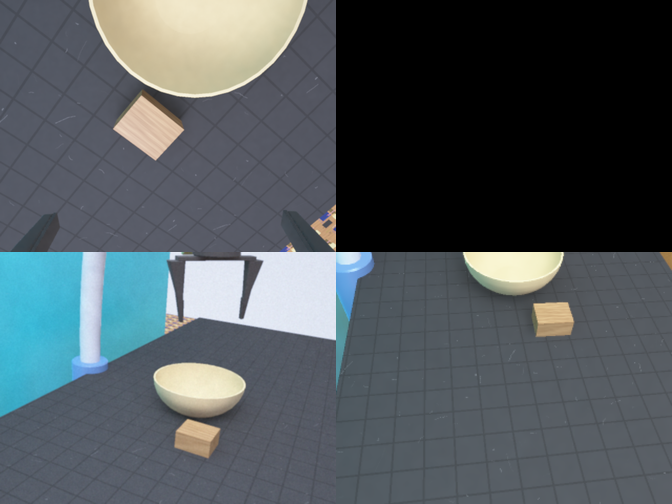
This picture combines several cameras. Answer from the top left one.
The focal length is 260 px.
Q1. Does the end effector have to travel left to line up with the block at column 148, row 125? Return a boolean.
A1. true

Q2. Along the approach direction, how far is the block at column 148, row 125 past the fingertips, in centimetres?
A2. 18.0

